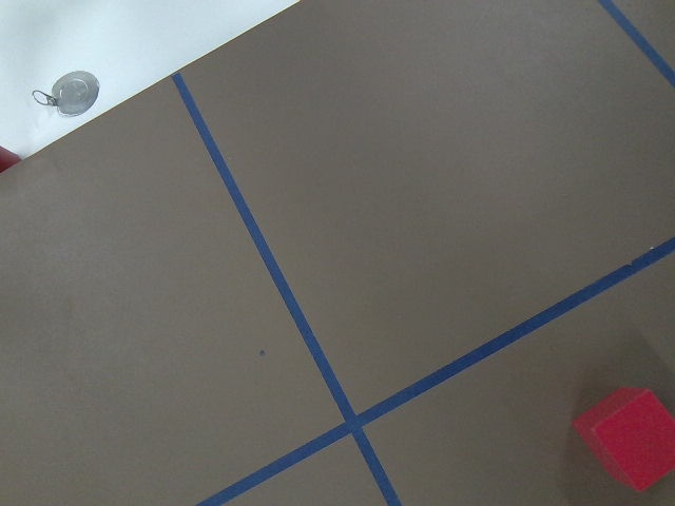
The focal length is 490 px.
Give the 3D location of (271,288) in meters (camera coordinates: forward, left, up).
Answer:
(0.453, 0.061, -0.031)

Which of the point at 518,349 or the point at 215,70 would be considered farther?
the point at 215,70

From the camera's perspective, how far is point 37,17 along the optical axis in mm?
684

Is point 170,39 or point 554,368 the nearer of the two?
point 554,368

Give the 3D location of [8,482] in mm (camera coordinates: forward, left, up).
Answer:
(449, 304, -210)

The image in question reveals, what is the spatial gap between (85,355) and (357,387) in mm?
260

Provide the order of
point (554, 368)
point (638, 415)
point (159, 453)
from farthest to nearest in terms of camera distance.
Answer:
point (159, 453)
point (554, 368)
point (638, 415)

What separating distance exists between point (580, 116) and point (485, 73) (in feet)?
0.32

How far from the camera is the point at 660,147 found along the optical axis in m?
0.43

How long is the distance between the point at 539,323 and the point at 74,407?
0.43 m

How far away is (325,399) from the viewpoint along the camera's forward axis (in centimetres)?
42.4

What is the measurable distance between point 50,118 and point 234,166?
32.9cm

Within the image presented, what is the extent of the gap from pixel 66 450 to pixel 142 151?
0.30m

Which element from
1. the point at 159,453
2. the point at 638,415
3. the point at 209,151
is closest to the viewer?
the point at 638,415

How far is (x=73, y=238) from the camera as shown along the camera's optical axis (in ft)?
1.63

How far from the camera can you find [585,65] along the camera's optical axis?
457 mm

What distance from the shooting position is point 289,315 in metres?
0.45

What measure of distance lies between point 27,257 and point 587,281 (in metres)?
0.54

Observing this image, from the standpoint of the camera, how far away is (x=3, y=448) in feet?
1.50

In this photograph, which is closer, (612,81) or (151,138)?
(612,81)

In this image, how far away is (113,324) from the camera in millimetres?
468

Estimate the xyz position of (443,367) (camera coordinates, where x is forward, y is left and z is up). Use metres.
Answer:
(0.416, -0.090, -0.095)

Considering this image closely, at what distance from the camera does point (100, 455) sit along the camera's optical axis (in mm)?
442
